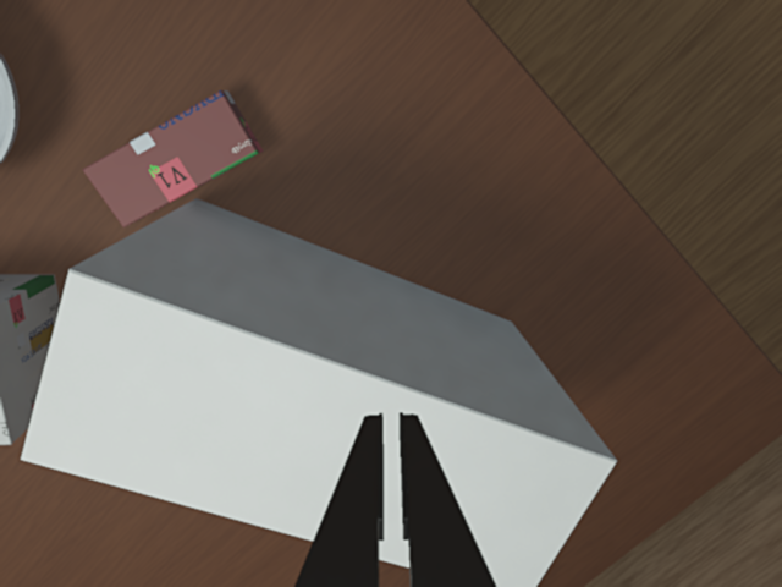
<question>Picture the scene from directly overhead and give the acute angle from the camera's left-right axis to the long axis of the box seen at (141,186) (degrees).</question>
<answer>27°</answer>
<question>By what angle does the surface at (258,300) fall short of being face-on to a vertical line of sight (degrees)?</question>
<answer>90°</answer>
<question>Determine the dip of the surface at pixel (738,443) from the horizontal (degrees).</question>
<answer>0°</answer>
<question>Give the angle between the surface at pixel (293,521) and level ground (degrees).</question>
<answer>0°</answer>
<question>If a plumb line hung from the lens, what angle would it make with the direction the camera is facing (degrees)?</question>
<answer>19°</answer>
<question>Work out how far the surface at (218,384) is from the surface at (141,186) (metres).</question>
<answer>0.17 meters</answer>
